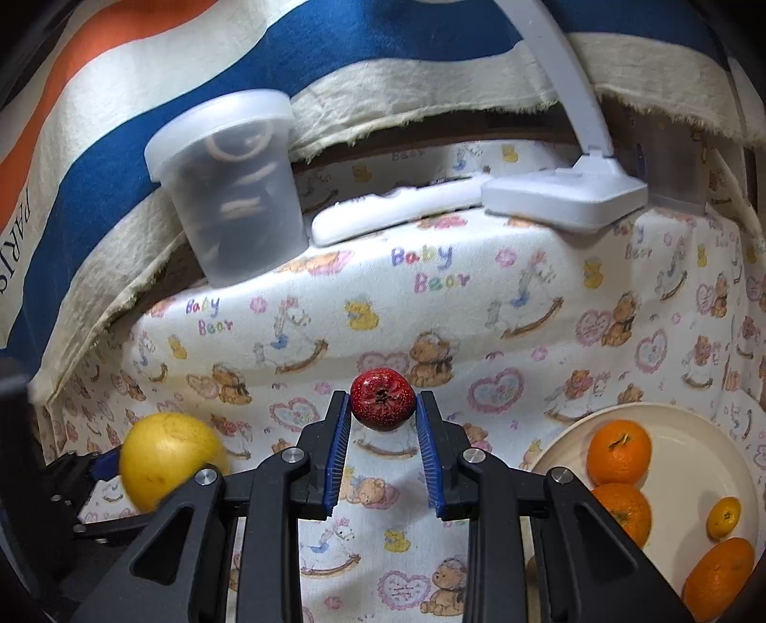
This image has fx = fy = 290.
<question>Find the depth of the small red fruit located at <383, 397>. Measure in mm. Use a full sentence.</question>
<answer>In this image, the depth of the small red fruit located at <383, 397> is roughly 116 mm.</answer>
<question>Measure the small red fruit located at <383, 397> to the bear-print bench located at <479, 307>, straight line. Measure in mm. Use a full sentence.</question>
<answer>The direct distance between the small red fruit located at <383, 397> and the bear-print bench located at <479, 307> works out to 71 mm.</answer>
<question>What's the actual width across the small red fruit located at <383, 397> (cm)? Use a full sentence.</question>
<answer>The real width of the small red fruit located at <383, 397> is roughly 2.6 cm.</answer>
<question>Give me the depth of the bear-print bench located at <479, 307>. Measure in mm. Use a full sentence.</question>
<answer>The bear-print bench located at <479, 307> sits 148 mm from the camera.</answer>
